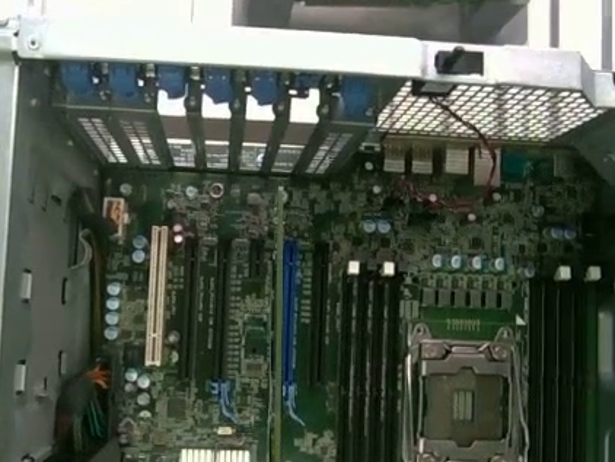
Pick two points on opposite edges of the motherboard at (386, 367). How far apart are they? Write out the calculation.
Actual span ≈ 31.0 cm
Edges: (111, 367), (593, 367)
Span in pixels = 593 − 111 = 482 px
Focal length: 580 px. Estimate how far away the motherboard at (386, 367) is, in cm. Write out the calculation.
Distance = focal length × actual span ÷ span in pixels = 580 × 31.0 ÷ 482 = 37.3 cm
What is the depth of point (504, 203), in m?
0.379
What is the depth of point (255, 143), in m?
0.308
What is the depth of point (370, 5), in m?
0.380
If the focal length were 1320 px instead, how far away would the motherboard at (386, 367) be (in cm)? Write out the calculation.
Distance = focal length × actual span ÷ span in pixels = 1320 × 31.0 ÷ 482 = 84.9 cm
